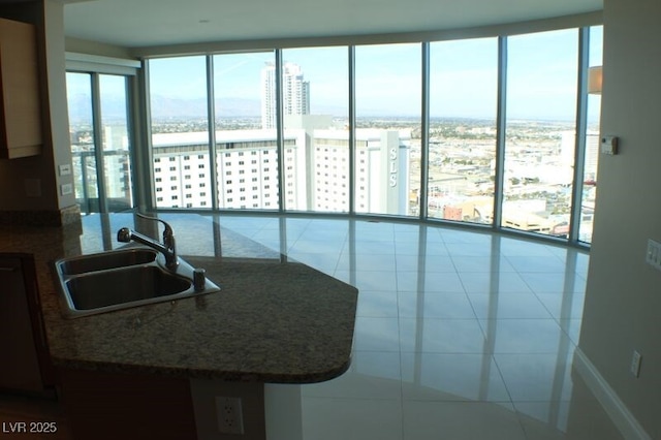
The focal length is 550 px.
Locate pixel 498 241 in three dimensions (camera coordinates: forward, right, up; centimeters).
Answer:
(686, 209, -26)

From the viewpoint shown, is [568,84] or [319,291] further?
[568,84]

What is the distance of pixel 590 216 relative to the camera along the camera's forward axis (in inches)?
251

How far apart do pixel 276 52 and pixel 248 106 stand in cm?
97

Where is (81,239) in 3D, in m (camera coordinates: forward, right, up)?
(3.14, -1.42, -0.11)

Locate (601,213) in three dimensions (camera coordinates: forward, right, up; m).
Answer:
(3.19, 1.57, 0.04)

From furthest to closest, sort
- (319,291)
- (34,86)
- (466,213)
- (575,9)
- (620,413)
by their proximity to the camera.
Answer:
1. (466,213)
2. (575,9)
3. (34,86)
4. (620,413)
5. (319,291)

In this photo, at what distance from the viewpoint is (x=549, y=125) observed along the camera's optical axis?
6.63 metres

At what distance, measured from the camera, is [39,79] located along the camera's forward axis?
344 cm

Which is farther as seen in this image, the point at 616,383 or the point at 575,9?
the point at 575,9

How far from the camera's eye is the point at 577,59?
618 centimetres

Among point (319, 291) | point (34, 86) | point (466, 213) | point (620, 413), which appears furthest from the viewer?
point (466, 213)

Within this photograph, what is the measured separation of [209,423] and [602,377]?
2360 mm

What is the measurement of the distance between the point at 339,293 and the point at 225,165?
7.18m

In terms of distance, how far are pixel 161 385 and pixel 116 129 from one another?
7.57 m

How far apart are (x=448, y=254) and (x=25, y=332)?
4.44 m

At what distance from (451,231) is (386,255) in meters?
1.62

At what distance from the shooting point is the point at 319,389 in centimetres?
317

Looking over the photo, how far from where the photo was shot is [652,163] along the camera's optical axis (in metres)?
2.54

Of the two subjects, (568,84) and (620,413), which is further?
(568,84)

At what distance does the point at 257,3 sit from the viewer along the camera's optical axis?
5.38 m

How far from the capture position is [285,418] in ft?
6.05

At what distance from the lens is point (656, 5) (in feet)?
8.23
